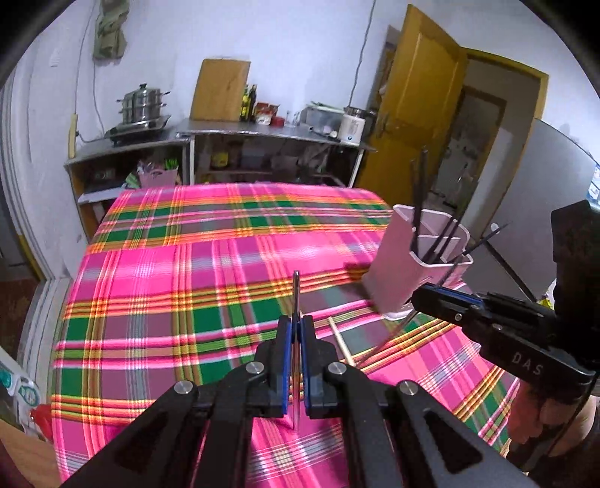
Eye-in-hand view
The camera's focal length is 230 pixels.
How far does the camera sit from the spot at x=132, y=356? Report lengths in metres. 0.200 meters.
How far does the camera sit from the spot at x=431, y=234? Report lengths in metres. 0.310 meters.
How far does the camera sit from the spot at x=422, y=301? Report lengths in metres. 0.144 meters.
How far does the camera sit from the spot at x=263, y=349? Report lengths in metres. 0.095 meters.
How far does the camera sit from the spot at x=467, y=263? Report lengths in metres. 0.290 meters.
